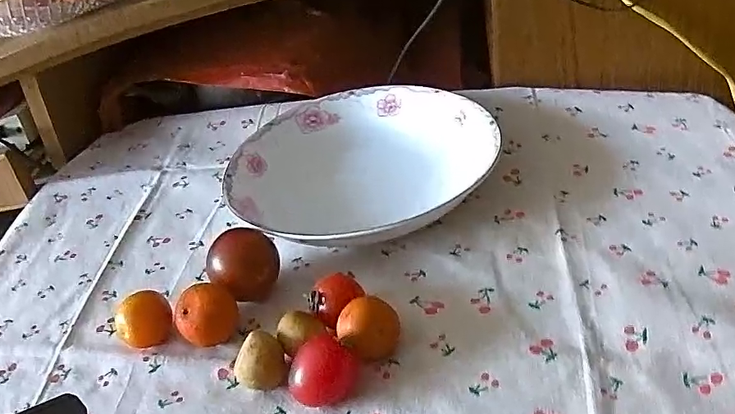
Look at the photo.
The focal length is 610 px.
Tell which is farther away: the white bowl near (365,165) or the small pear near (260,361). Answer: the white bowl
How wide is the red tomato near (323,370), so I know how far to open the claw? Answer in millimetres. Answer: approx. 30 mm
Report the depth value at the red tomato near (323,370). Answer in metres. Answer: approx. 0.267 m
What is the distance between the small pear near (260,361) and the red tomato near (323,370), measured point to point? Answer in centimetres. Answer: approx. 3.4 cm
